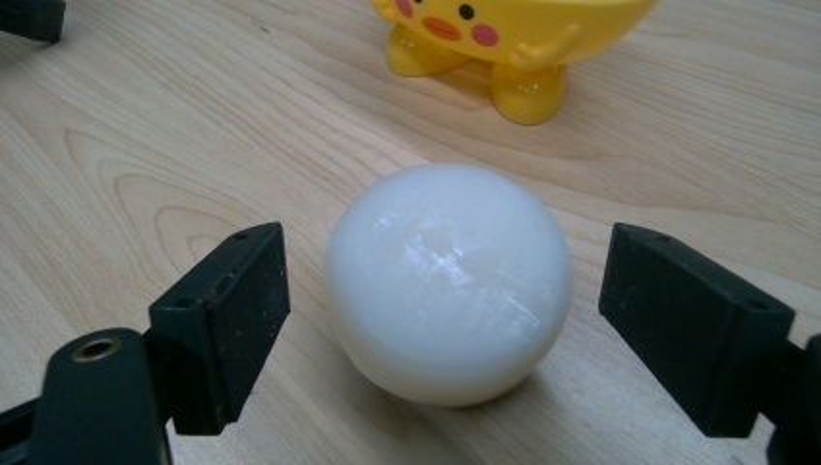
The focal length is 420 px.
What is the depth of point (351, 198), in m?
0.16
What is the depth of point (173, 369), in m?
0.06
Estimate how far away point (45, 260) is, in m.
0.15
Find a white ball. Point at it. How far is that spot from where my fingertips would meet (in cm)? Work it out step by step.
Where the fingertips would meet: at (443, 256), depth ≈ 11.2 cm
White ball: at (448, 256), depth ≈ 10.2 cm
Forward = object depth - fingertip depth = 10.2 - 11.2 = -1.0 cm
Right of the fingertips ≈ 0.0 cm
Down from the fingertips ≈ -0.1 cm
Distance = √(forward² + right² + down²) = √((-1.0)² + 0.0² + (-0.1)²) = 1.0 cm
